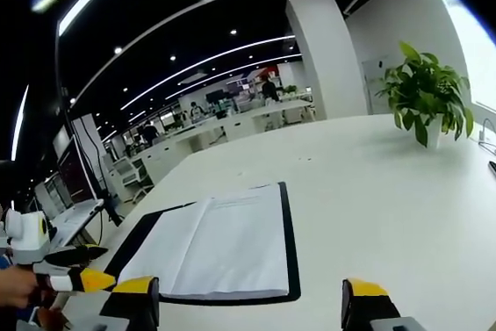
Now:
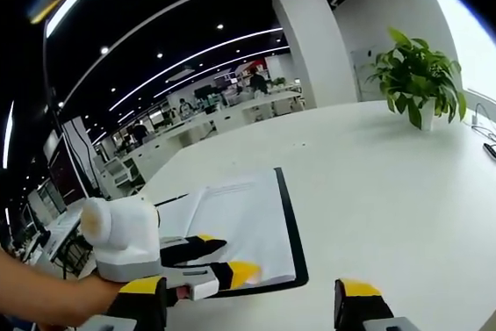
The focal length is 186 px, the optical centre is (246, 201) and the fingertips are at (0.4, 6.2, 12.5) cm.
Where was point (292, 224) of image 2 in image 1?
[291, 239]
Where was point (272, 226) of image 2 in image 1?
[271, 239]
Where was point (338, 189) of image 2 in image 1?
[338, 206]
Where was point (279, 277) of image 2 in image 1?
[274, 290]
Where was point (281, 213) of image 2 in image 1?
[281, 228]
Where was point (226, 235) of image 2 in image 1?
[228, 246]
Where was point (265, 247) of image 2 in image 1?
[264, 259]
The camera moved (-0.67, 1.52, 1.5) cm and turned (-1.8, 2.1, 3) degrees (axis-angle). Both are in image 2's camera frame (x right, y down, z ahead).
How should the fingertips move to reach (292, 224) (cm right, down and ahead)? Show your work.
In image 1: (291, 239)
Lens distortion: small
Corrected for the turn = (291, 239) rotated by (1.8, -2.1, -3) degrees = (285, 230)
Parallax in x = 285 - 292 = -7 px, too small to triangulate
Depth by eye ≈ 28.6 cm
Right of the camera = (x - centre x) * depth / focal length = (292 - 246) * 28.6 / 186 = 7.1 cm
Down from the camera = (y - centre y) * depth / focal length = (224 - 201) * 28.6 / 186 = 3.5 cm
Offset = (right, down, depth) - fingertips = (7.1, 3.5, 28.6) - (0.4, 6.2, 12.5) = (6.7, -2.7, 16.1) cm
Would the fingertips close on that exact spot? no
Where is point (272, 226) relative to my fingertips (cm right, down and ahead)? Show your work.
In image 1: (271, 239)
Lens distortion: small
Corrected for the turn = (271, 239) rotated by (1.8, -2.1, -3) degrees = (266, 232)
Parallax in x = 266 - 272 = -6 px, too small to triangulate
Depth by eye ≈ 28.5 cm
Right of the camera = (x - centre x) * depth / focal length = (272 - 246) * 28.5 / 186 = 4.0 cm
Down from the camera = (y - centre y) * depth / focal length = (226 - 201) * 28.5 / 186 = 3.8 cm
Offset = (right, down, depth) - fingertips = (4.0, 3.8, 28.5) - (0.4, 6.2, 12.5) = (3.6, -2.4, 16.0) cm
Would the fingertips close on that exact spot? no
